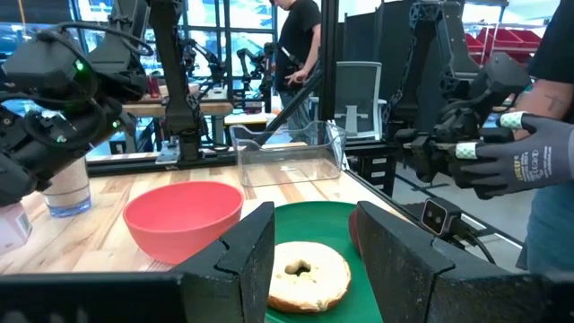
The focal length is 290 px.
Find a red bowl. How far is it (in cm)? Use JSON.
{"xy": [178, 216], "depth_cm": 43.3}
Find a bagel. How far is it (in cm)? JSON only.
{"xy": [309, 292], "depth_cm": 29.3}
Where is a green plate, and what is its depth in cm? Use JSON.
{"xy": [311, 221], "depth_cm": 44.9}
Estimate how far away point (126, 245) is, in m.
0.420
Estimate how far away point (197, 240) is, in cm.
33.3
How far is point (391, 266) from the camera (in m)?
0.077
